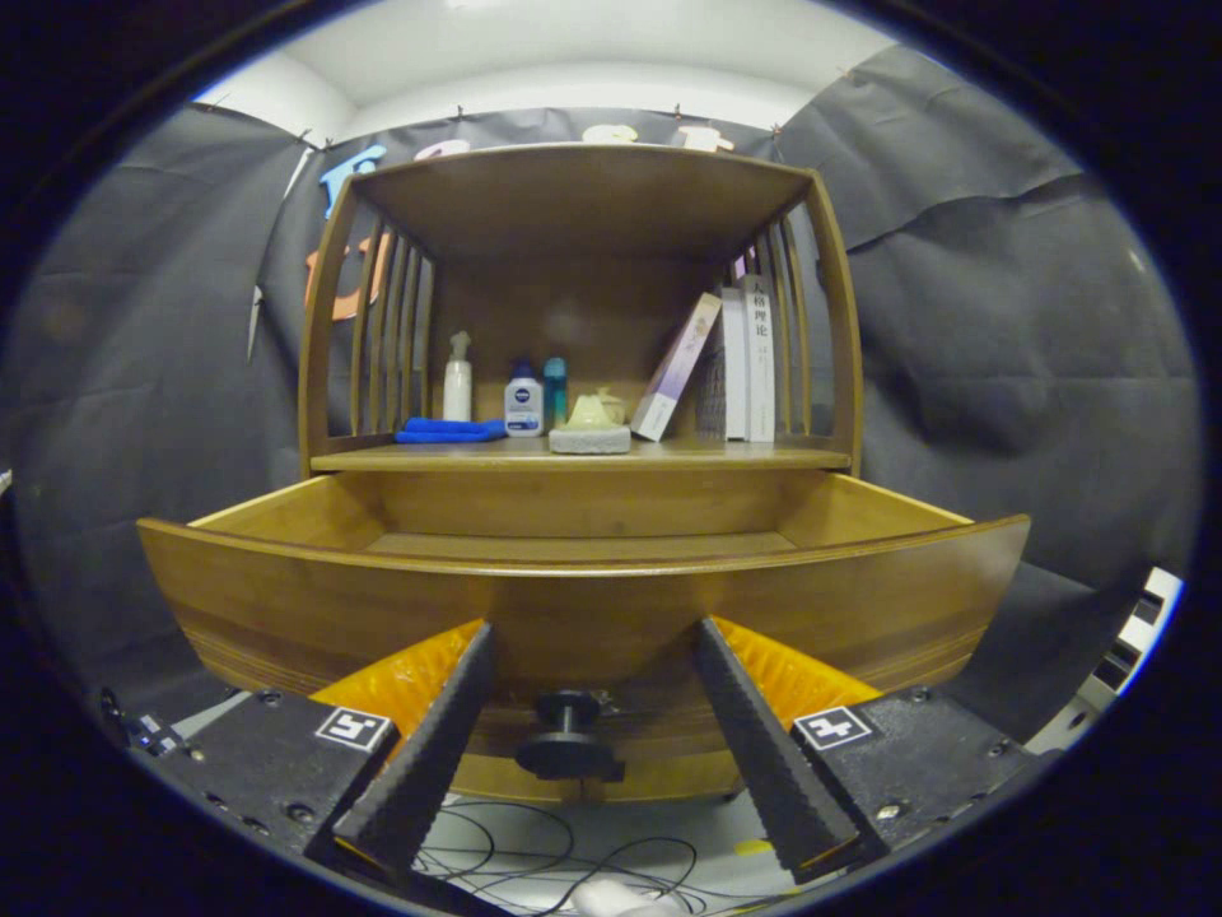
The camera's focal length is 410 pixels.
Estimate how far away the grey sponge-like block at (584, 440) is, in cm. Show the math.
Actual span ≈ 7.2 cm
Opposite edges: (549, 442), (630, 439)
Span in the image = √((630 - 549)² + (442 - 439)²) = 81 px
Distance = focal length × actual span / span in the image = 410 × 7.2 / 81 = 36.4 cm
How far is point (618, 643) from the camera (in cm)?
14.1
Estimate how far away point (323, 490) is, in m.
0.310
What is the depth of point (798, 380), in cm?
47.2
